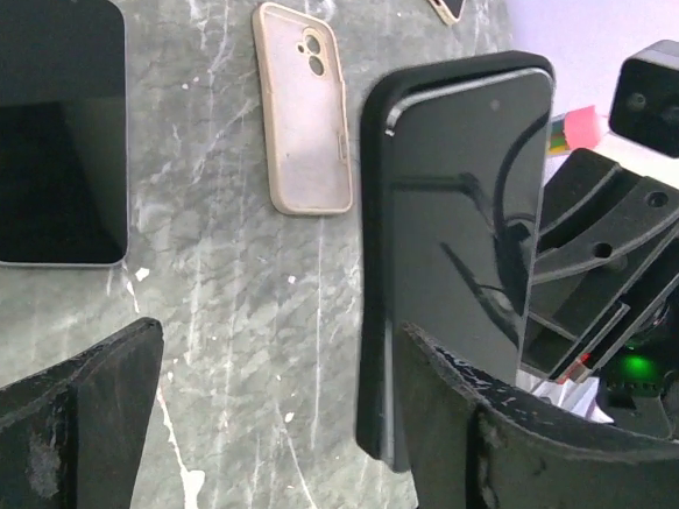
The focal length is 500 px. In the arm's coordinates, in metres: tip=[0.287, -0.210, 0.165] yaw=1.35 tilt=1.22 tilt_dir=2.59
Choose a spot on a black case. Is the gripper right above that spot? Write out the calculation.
Black case: pixel (417, 79)
Going straight down, the gripper lands at: (89, 345)
Offset right in the picture ≈ 0.008 m
Offset up in the picture ≈ 0.063 m
Picture right, in the arm's axes = (cos(yaw), sin(yaw)) = (cos(1.35), sin(1.35)) = (0.219, 0.976)
Picture up, in the arm's axes = (-sin(yaw), cos(yaw)) = (-0.976, 0.219)
Move = offset right * picture right + offset up * picture up = 0.008 * (0.219, 0.976) + 0.063 * (-0.976, 0.219) = (-0.060, 0.022) m
Goal = tip + move = (0.287, -0.210) + (-0.060, 0.022) = (0.227, -0.188) m
Distance to move = sqrt((-0.060)^2 + 0.022^2) = 0.064 m
Lined up (within 0.02 m)? 0.064 >= 0.02, so no
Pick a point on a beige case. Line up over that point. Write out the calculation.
Beige case: pixel (304, 106)
Going straight down, the gripper lands at: (89, 345)
Offset right in the picture ≈ 0.136 m
Offset up in the picture ≈ 0.183 m
Picture right, in the arm's axes = (cos(yaw), sin(yaw)) = (cos(1.35), sin(1.35)) = (0.219, 0.976)
Picture up, in the arm's axes = (-sin(yaw), cos(yaw)) = (-0.976, 0.219)
Move = offset right * picture right + offset up * picture up = 0.136 * (0.219, 0.976) + 0.183 * (-0.976, 0.219) = (-0.149, 0.173) m
Goal = tip + move = (0.287, -0.210) + (-0.149, 0.173) = (0.138, -0.037) m
Distance to move = sqrt((-0.149)^2 + 0.173^2) = 0.228 m
Lined up before moving (within 0.02 m)? 0.228 >= 0.02, so no
